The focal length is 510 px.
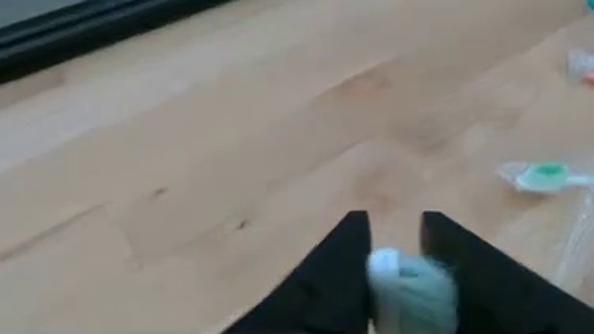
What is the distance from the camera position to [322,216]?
0.296 metres

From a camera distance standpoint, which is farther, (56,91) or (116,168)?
(56,91)

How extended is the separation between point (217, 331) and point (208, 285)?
24mm

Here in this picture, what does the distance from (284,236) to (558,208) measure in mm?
166

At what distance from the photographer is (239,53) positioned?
1.204 ft

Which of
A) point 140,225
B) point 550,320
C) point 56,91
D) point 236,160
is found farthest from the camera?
point 56,91

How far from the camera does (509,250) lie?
284 mm

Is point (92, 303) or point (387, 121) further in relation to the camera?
point (387, 121)

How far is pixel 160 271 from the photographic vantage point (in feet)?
0.908

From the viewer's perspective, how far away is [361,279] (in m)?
0.076

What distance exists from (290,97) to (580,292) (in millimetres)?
210

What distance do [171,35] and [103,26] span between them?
0.148 feet

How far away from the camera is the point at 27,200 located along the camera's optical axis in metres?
0.299

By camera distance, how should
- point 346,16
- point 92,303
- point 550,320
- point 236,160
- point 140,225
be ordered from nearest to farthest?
1. point 550,320
2. point 92,303
3. point 140,225
4. point 236,160
5. point 346,16

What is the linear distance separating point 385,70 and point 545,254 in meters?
0.163

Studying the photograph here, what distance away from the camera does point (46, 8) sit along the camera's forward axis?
1736 mm

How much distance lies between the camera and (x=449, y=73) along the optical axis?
0.361 meters

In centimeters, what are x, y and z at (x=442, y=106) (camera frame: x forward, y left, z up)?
(34.3, -10.0, 4.1)

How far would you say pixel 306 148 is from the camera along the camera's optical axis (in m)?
0.323

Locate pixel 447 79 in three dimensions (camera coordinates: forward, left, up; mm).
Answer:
(358, -108, 63)

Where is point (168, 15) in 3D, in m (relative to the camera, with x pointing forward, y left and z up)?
(0.379, 0.093, 0.111)

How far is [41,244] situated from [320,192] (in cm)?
15.1
